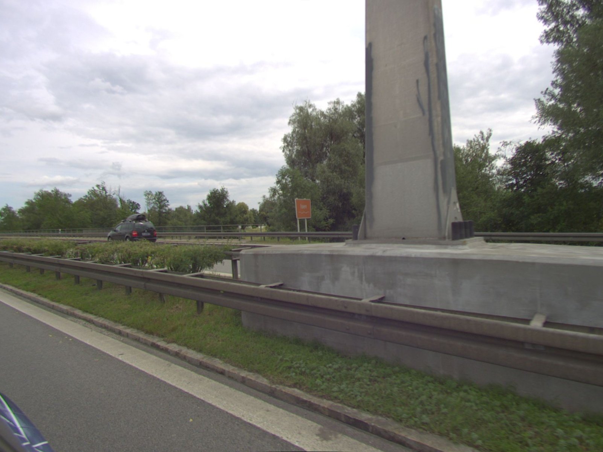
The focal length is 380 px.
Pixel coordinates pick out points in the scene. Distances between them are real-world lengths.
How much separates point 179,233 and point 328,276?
83.6ft

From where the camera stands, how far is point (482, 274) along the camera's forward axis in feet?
9.66

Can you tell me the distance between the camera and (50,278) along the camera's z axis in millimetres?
9995

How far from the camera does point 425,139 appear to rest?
12.2 feet

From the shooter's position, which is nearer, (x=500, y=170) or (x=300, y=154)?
(x=500, y=170)

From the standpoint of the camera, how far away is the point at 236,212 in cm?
5748

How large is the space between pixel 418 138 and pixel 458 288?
5.03 ft

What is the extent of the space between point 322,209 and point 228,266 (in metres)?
24.4

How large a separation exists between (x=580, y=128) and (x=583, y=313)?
3057 cm

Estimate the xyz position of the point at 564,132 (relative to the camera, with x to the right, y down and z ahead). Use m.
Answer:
(22.21, -7.70, 31.41)

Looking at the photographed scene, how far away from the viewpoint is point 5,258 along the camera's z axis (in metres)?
11.7

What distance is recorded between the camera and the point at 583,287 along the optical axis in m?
2.53

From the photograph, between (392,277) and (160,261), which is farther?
(160,261)

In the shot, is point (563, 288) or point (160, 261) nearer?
point (563, 288)

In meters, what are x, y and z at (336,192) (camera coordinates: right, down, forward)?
(4.16, -3.86, 44.75)

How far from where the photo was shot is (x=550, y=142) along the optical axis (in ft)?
104

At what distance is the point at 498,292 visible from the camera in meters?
2.88

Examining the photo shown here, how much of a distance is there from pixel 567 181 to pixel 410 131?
32080 millimetres

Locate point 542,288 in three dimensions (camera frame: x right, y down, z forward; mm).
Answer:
(1752, 443, 2708)

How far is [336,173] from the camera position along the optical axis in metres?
45.3

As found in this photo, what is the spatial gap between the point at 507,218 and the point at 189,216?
40.3 m

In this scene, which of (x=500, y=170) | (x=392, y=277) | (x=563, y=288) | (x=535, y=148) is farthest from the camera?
(x=500, y=170)

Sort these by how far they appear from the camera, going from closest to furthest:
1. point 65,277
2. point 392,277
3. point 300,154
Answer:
point 392,277 → point 65,277 → point 300,154
